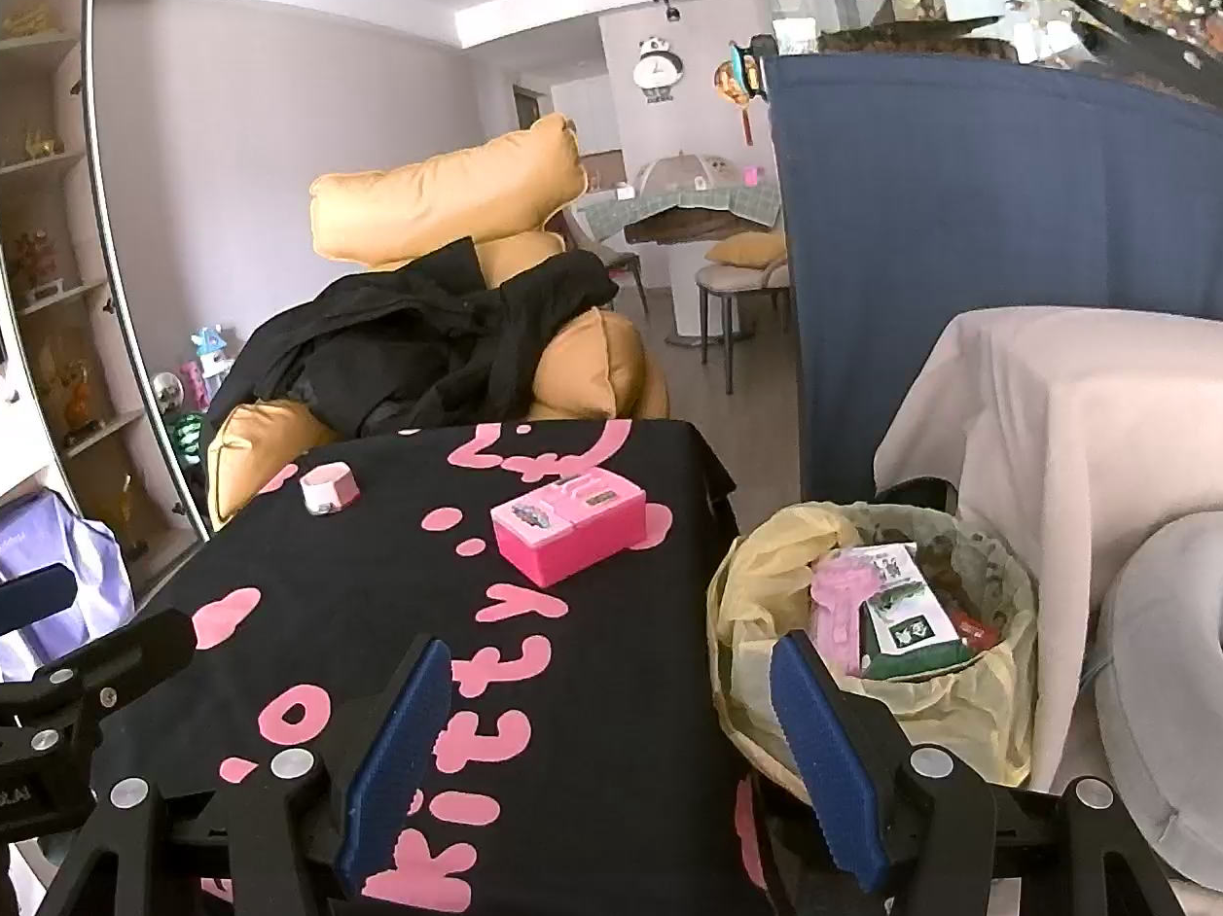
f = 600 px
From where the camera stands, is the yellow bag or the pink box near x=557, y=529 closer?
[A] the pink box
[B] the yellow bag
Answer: B
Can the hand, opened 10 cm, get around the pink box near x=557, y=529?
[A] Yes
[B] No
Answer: A
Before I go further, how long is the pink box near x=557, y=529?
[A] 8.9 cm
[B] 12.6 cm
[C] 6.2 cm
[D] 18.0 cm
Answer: B
